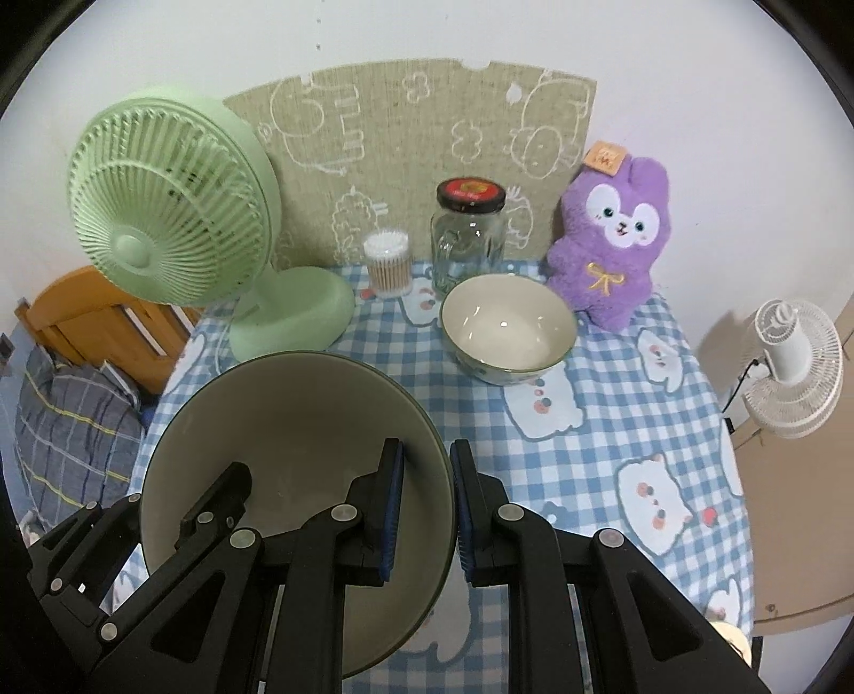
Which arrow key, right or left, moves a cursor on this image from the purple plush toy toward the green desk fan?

left

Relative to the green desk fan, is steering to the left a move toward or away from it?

toward

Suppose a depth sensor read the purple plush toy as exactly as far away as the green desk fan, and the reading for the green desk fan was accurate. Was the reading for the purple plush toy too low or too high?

too low

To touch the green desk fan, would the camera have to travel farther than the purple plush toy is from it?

no

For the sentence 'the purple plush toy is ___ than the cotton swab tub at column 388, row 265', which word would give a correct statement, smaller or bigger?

bigger

